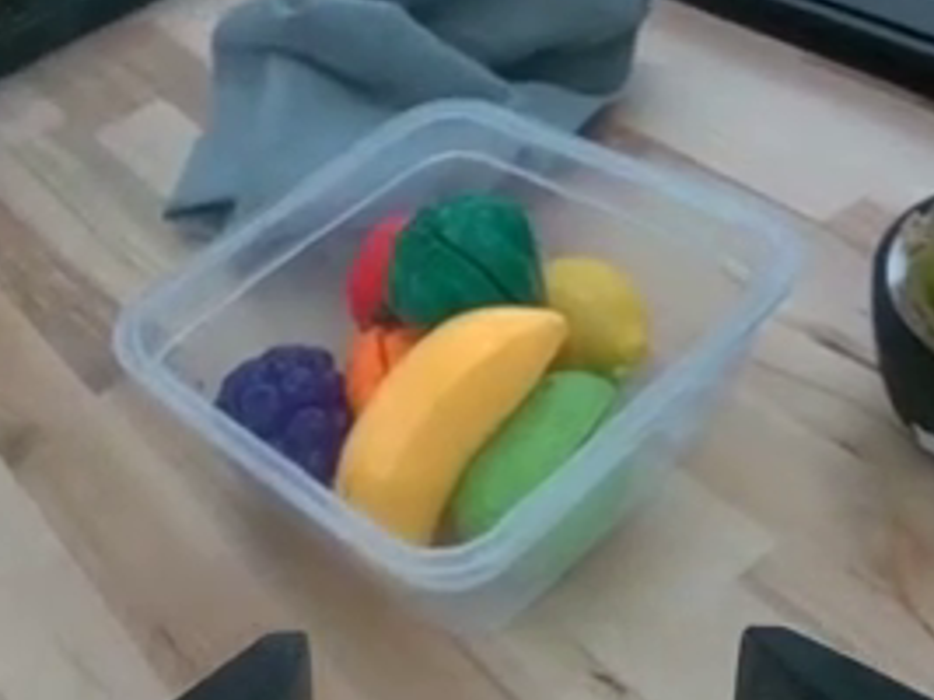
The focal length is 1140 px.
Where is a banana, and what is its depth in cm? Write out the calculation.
Location: (473, 365)
Edge pixels: (394, 369), (490, 433)
Span in pixels = √((490 − 394)² + (433 − 369)²) = 115 px
Physical span ≈ 3.4 cm
Depth = focal length × physical span ÷ span in pixels = 1140 × 3.4 ÷ 115 = 33.7 cm
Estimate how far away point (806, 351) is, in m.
0.41
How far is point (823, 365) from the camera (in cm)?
40.2
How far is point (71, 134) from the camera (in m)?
0.60
